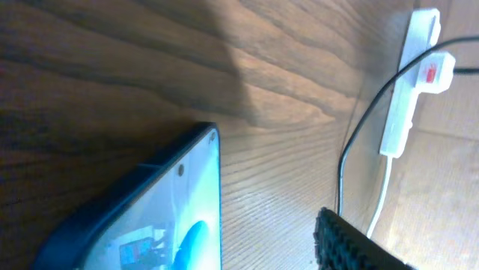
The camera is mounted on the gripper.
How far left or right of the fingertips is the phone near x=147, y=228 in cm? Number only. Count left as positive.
+2.4
